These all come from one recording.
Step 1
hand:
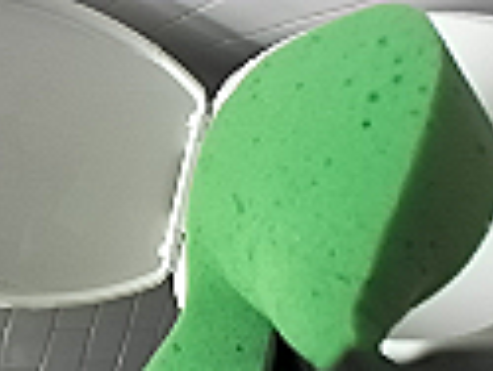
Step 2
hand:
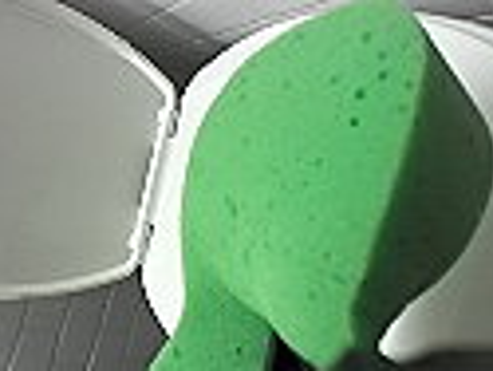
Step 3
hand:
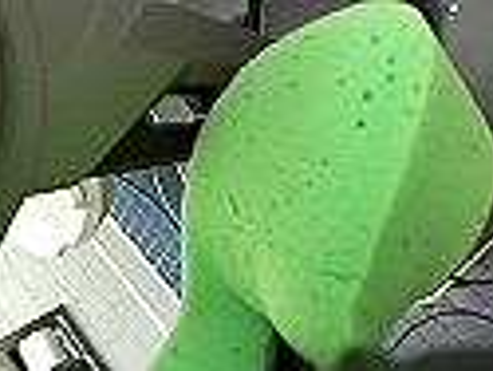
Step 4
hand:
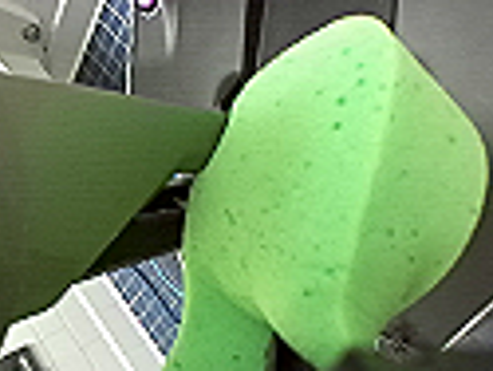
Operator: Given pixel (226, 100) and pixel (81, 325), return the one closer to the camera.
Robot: Pixel (226, 100).
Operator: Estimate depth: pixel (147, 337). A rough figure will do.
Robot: 1052mm.
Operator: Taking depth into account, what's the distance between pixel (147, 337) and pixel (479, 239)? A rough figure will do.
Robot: 979mm.
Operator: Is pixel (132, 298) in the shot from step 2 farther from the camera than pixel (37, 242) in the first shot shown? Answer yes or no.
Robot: Yes.
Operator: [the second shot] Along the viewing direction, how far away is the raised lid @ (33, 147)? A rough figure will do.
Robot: 479mm.
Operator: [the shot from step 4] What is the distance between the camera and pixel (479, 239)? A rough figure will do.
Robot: 344mm.
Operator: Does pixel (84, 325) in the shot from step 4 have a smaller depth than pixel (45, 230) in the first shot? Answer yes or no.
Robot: No.
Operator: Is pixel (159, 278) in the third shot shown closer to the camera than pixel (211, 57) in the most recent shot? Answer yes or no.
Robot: No.
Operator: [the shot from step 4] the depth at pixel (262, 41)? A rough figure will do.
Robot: 488mm.
